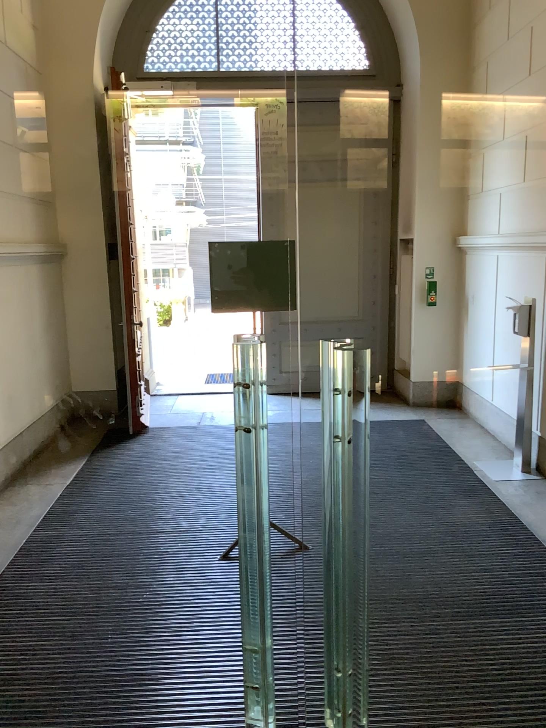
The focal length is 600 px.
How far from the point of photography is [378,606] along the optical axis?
9.80 ft

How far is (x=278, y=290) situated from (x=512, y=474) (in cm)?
239

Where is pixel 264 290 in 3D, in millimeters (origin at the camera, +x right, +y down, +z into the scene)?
(-42, -379, 3477)

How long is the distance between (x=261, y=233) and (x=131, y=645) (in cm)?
206

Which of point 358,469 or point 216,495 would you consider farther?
point 216,495

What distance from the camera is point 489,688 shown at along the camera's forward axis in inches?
96.3

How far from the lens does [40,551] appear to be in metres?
3.57

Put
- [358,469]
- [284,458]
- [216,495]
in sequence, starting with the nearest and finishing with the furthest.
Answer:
[358,469] < [216,495] < [284,458]

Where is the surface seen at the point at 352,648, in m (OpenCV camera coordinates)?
(0.36, 1.29, 2.66)

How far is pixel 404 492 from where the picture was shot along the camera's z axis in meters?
4.30

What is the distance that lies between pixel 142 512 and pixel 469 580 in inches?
83.8

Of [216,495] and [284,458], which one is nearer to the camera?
[216,495]

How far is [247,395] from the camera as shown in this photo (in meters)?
1.59

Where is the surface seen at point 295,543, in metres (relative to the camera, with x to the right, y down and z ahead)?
(0.14, 1.10, 3.56)

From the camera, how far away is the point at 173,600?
307 cm

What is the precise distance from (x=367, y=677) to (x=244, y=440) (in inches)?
58.6

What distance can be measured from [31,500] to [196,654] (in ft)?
6.91

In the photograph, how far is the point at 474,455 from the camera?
4945mm

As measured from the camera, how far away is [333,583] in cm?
319

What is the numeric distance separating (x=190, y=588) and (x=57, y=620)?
0.66 metres

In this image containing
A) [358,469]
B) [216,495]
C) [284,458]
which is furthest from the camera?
[284,458]

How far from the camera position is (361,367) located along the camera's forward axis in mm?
1447
